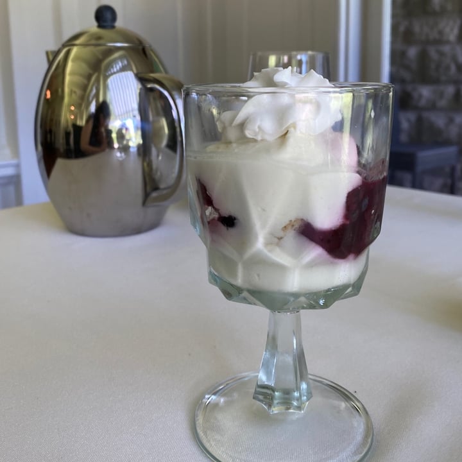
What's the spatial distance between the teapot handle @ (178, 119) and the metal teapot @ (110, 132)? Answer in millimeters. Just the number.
62

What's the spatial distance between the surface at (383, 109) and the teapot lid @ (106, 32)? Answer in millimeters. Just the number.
368

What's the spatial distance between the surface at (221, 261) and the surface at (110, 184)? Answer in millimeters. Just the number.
284

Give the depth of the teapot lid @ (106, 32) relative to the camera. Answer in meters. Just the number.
0.778

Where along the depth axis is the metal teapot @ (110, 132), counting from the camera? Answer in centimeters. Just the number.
75.2

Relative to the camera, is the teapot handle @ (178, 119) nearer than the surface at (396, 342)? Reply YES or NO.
NO

